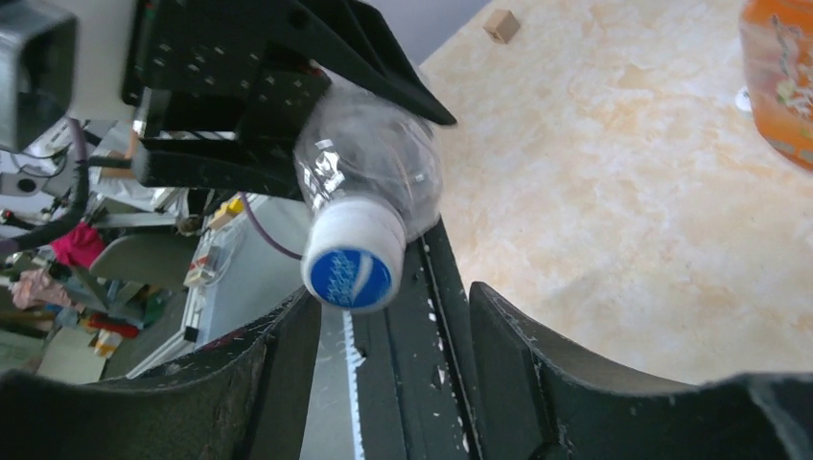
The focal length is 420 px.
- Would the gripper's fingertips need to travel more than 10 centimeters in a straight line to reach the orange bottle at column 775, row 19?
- yes
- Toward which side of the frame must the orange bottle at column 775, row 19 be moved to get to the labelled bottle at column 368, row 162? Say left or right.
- left
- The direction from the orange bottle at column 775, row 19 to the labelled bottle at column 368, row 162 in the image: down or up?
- down
